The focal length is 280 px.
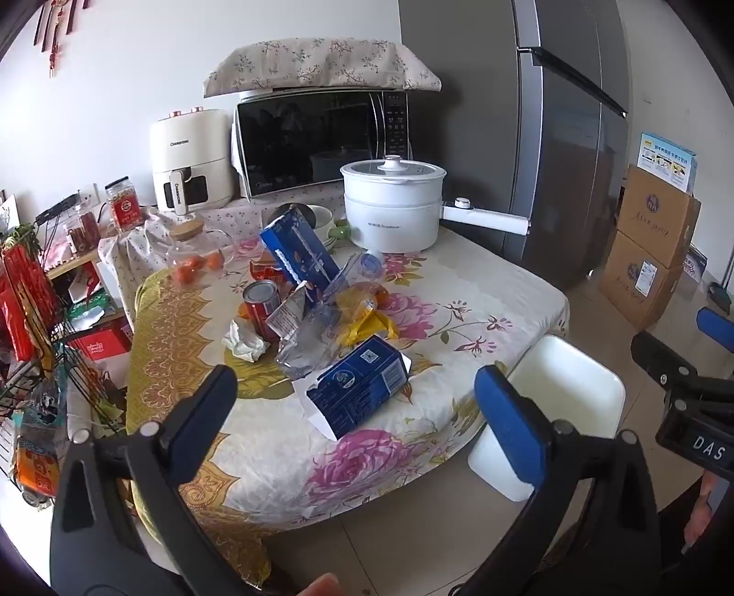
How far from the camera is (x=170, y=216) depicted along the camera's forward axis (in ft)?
2.06

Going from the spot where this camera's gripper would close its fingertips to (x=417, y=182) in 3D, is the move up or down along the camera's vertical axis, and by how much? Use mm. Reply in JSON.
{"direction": "up", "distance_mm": 234}

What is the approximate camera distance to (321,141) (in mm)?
626

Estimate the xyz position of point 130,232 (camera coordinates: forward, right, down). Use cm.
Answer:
(58.4, -61.6, -15.3)

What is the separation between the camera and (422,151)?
908 millimetres

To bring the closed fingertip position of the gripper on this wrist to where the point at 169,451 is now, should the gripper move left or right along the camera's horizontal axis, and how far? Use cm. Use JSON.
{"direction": "left", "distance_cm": 5.3}

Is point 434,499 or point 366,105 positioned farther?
point 366,105

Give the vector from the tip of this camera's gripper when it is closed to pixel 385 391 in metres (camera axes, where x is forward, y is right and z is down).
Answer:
(0.174, 0.036, 0.083)

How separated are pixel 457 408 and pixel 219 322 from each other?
0.39 metres

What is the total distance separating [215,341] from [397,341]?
0.929 ft

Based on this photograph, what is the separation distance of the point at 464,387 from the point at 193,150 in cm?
76.5

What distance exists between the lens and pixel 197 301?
494 millimetres

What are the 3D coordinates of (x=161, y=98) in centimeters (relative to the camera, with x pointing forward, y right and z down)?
(61.2, -64.4, -63.4)

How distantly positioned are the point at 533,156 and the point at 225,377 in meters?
0.71

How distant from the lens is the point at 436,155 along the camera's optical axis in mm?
842

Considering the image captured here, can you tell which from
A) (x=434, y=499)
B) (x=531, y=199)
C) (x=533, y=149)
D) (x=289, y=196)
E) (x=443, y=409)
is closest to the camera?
(x=443, y=409)

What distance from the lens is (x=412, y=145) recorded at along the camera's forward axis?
94.2 cm

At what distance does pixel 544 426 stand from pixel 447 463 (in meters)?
0.55

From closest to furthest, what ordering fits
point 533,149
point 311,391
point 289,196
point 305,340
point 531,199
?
point 311,391, point 305,340, point 533,149, point 531,199, point 289,196

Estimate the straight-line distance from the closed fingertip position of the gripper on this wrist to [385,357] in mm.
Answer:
184

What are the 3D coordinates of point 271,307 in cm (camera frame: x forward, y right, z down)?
(36.5, -11.0, 2.5)

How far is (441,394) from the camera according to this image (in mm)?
312

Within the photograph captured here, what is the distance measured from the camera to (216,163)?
632 millimetres

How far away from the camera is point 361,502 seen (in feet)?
1.06

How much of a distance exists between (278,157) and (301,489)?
650 millimetres

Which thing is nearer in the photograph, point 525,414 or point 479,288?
point 525,414

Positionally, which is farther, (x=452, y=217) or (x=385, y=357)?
(x=452, y=217)
